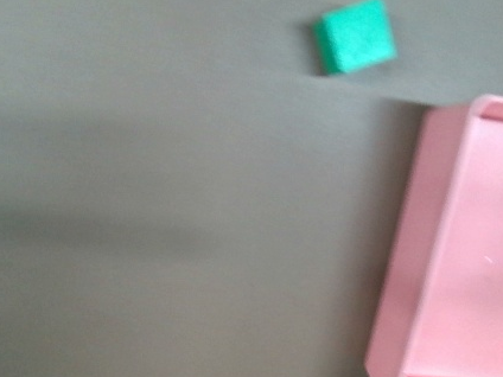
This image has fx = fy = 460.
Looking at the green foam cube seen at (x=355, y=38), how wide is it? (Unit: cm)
Something like 6.3 cm.
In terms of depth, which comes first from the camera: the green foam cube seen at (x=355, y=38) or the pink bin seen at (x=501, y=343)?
Going with the green foam cube.
